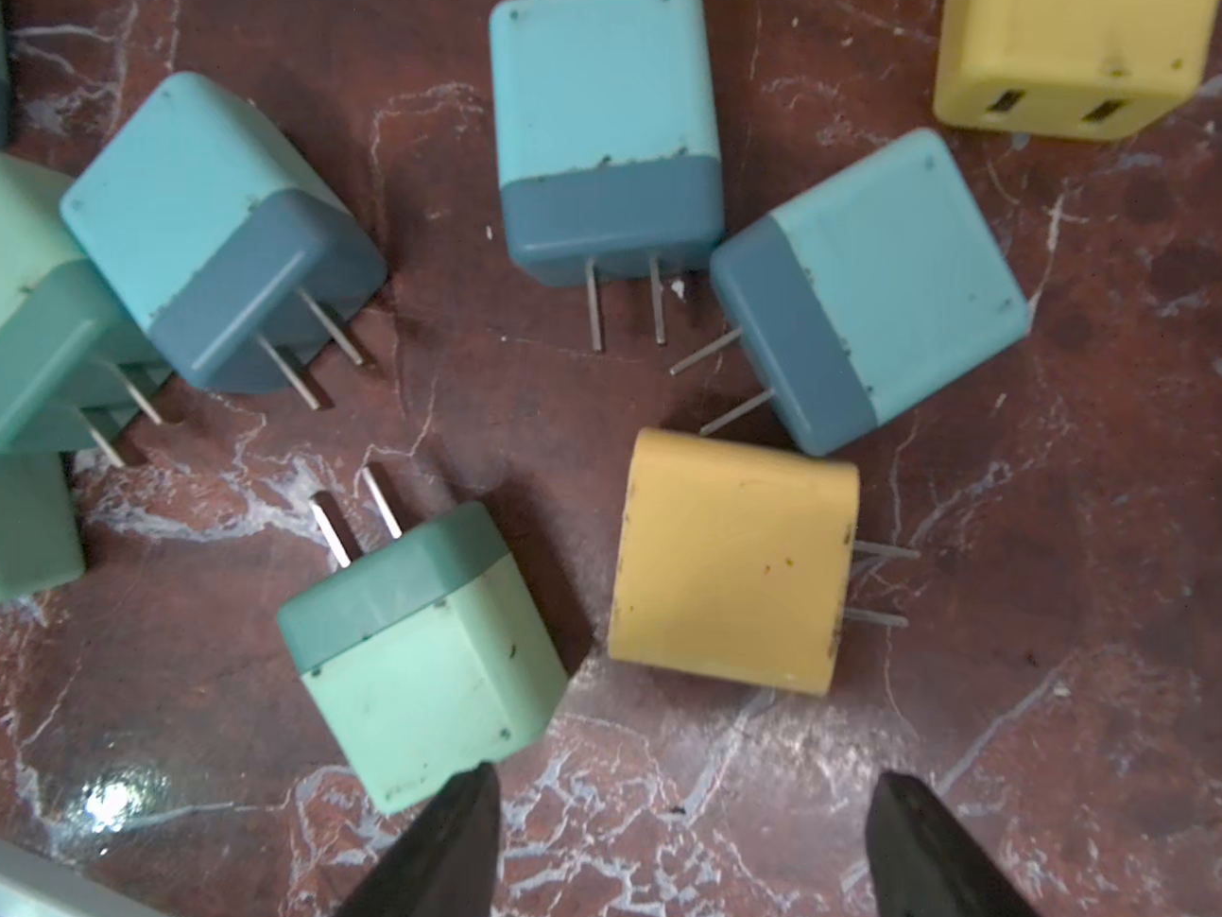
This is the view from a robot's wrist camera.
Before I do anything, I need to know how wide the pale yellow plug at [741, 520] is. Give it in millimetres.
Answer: 42 millimetres
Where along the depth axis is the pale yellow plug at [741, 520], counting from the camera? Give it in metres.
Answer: 0.117 metres
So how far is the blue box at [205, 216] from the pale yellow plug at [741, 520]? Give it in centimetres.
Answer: 11.5 centimetres
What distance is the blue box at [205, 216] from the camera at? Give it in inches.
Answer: 4.8 inches
